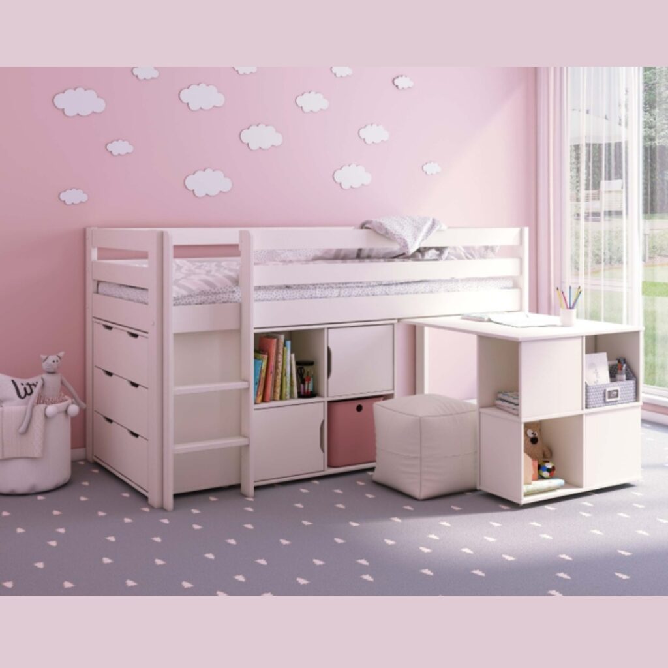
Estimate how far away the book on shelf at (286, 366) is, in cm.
375.4
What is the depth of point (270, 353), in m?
3.701
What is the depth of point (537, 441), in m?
3.646
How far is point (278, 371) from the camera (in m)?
3.727
